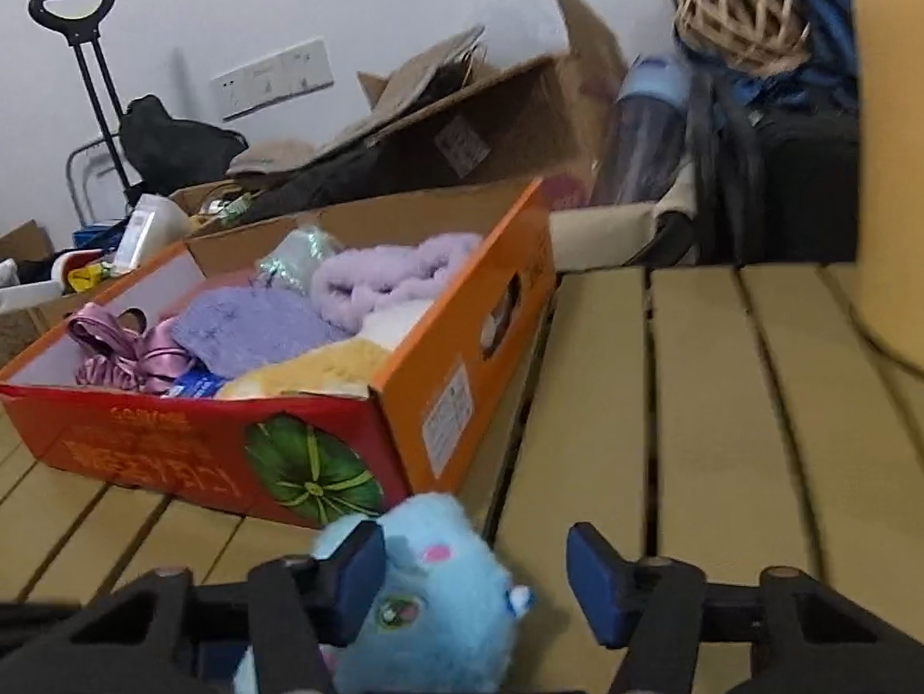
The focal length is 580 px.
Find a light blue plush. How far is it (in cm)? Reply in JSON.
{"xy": [440, 626], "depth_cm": 13.6}
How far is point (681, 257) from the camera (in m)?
0.383
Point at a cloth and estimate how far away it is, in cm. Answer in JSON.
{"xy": [357, 283], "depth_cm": 30.0}
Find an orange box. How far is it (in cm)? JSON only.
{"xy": [301, 460], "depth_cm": 19.6}
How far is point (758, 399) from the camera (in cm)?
23.4
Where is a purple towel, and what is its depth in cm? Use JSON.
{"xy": [236, 329], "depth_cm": 31.8}
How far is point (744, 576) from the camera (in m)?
0.167
